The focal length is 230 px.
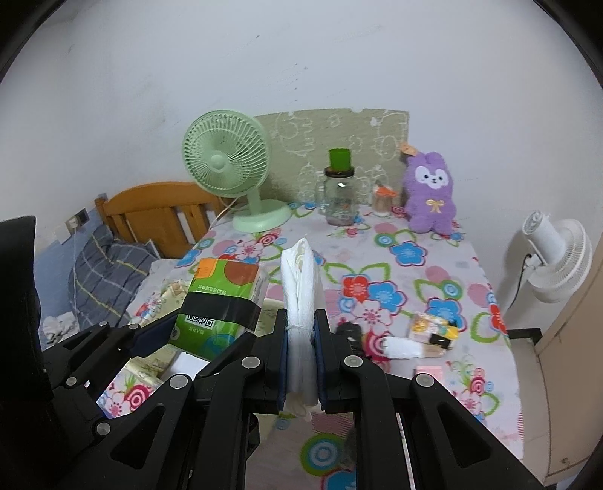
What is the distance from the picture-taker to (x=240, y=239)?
1.918 feet

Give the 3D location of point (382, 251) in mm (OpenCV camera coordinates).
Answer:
(179, -15, 478)

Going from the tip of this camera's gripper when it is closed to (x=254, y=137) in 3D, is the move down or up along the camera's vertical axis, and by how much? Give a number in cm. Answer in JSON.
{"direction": "up", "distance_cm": 28.7}

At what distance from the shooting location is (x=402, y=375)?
26.1 cm

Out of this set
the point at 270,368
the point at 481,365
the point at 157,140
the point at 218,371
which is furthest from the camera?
the point at 157,140

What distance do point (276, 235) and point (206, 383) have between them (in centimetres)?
51.9

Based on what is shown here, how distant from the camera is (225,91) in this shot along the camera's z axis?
541mm

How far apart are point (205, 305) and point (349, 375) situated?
10.7 cm

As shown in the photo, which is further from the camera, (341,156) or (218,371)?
(341,156)

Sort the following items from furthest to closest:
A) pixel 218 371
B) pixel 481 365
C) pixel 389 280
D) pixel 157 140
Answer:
pixel 157 140 → pixel 389 280 → pixel 481 365 → pixel 218 371

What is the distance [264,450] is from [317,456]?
63 mm

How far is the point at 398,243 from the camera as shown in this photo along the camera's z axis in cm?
49.2

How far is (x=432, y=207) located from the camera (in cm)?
48.0

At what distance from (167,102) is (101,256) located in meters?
0.823

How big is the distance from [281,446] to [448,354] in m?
0.260

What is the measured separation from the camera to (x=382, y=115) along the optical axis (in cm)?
50.2

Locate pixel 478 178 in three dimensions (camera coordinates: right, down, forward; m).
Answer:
(0.529, -0.236, 0.508)

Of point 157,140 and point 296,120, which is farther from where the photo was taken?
point 157,140

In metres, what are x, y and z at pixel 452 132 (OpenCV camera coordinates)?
(0.415, -0.344, 0.462)

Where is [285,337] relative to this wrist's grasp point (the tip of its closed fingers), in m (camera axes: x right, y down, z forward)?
(-0.007, -0.002, -0.033)

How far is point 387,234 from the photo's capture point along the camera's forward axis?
527mm

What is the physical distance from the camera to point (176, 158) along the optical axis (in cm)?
72.3

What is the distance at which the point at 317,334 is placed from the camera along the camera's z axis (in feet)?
0.320

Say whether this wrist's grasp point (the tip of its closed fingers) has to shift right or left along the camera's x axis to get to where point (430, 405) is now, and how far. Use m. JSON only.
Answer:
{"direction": "right", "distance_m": 0.039}

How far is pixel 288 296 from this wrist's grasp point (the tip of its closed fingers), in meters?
0.025

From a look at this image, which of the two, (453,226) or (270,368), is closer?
(270,368)

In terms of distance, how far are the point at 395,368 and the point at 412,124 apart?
57.6 centimetres
